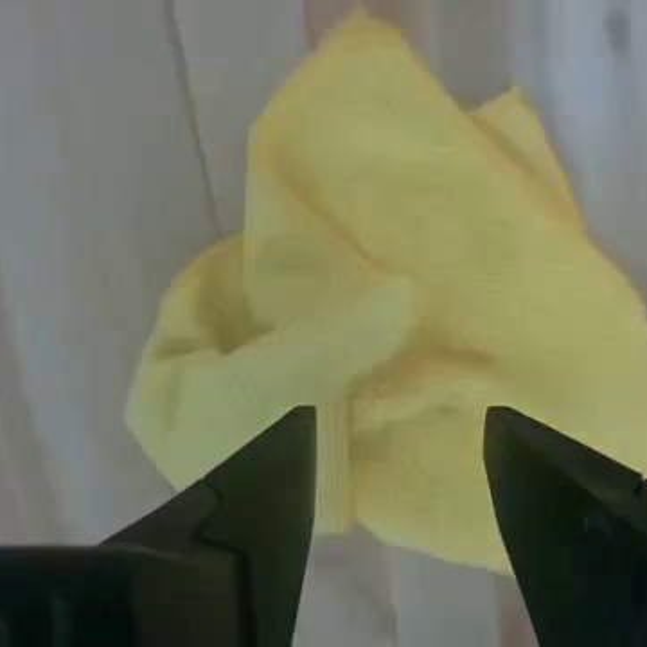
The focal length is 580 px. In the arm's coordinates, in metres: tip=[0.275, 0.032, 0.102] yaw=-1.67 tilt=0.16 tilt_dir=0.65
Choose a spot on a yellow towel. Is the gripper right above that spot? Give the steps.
Yellow towel: at (452, 306)
Spot straight below the gripper: (407, 324)
Error right in the picture ≈ 0.016 m
Error up in the picture ≈ 0.003 m
Picture right, in the arm's axes = (cos(yaw), sin(yaw)) = (cos(-1.67), sin(-1.67)) = (-0.099, -0.995)
Picture up, in the arm's axes = (-sin(yaw), cos(yaw)) = (0.995, -0.099)
Move = error right × picture right + error up × picture up = 0.016 × (-0.099, -0.995) + 0.003 × (0.995, -0.099) = (0.001, -0.016) m
Target = tip + move = (0.275, 0.032) + (0.001, -0.016) = (0.276, 0.016) m
Length of the move = √(0.001² + (-0.016)²) = 0.016 m
Lined up (within 0.02 m)? 0.016 < 0.02, so yes
